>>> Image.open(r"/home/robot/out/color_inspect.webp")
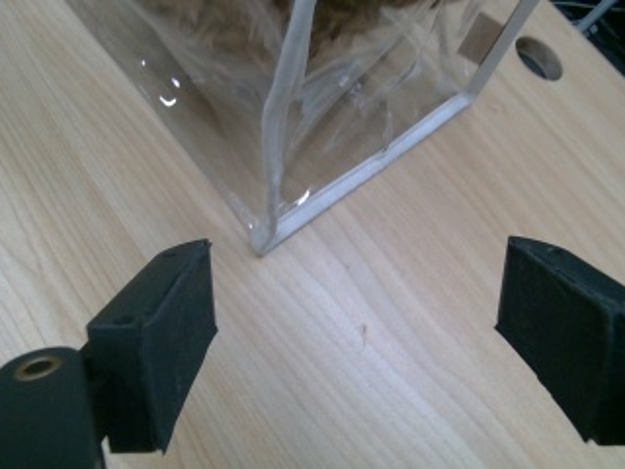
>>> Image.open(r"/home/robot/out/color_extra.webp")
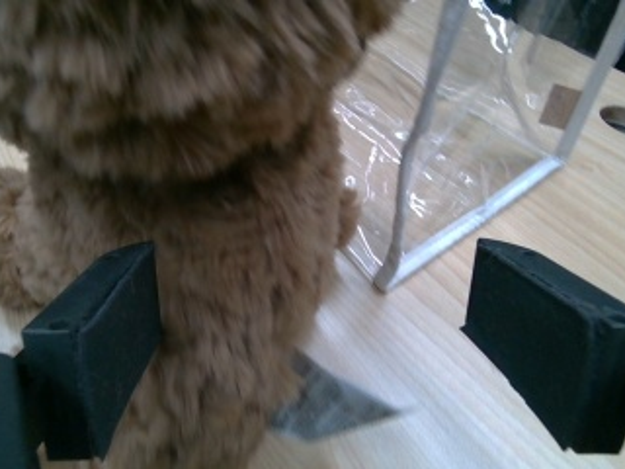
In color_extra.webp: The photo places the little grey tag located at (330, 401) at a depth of 7.9 in.
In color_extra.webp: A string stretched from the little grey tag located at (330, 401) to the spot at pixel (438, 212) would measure 5.7 in.
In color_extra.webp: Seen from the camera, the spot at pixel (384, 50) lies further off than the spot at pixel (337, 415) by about 9.7 in.
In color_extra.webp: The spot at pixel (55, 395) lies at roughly 2.3 in from the camera.
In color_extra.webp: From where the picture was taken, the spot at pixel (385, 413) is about 7.9 in away.
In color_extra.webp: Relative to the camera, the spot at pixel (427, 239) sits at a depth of 10.6 in.
